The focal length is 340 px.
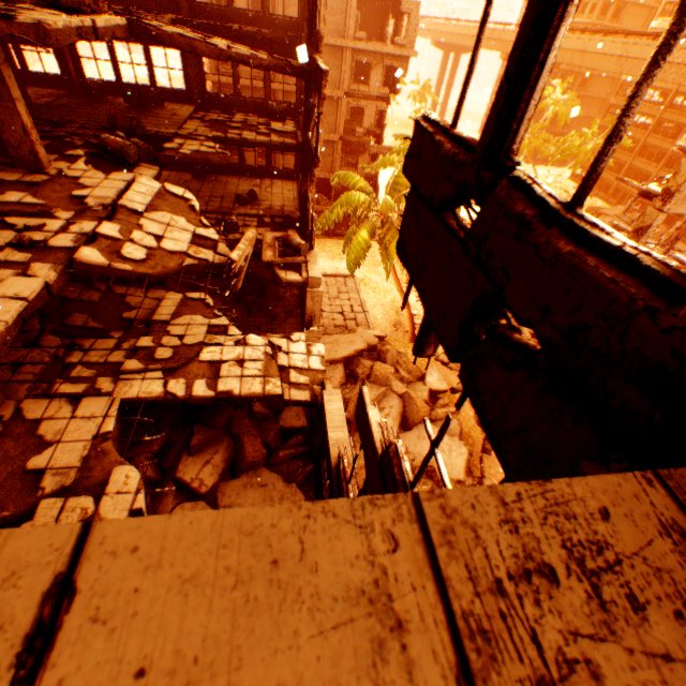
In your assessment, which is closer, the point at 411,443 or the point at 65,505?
the point at 65,505

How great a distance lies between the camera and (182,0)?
13.6 meters

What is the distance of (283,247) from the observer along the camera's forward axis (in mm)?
13484

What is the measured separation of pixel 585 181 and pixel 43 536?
197 centimetres

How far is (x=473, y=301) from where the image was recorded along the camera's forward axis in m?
2.07

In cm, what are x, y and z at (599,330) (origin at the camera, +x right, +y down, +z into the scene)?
(94, -5, 125)

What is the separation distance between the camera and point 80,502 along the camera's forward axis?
6066 millimetres

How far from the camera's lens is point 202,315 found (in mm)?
10719

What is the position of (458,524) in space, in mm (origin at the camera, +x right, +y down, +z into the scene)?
(209, 330, 623)

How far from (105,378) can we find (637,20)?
92.3 meters

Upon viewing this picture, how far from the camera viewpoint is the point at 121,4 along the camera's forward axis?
13.6 m

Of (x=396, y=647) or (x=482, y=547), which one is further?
(x=482, y=547)

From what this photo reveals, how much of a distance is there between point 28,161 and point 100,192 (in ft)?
7.16

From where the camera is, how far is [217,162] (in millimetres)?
11414

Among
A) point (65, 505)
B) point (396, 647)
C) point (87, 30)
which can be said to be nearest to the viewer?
point (396, 647)

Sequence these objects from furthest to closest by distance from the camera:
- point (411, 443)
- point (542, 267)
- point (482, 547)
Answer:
point (411, 443) > point (542, 267) > point (482, 547)

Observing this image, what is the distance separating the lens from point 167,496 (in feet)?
27.1

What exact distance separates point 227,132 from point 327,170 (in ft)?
64.9

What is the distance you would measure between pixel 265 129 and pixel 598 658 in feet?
57.3

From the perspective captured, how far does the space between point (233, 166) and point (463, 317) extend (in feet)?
63.9

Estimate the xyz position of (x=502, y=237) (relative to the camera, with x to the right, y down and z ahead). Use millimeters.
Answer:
(828, -549, 1783)

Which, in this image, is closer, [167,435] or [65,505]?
[65,505]

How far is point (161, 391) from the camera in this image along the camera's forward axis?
795 centimetres
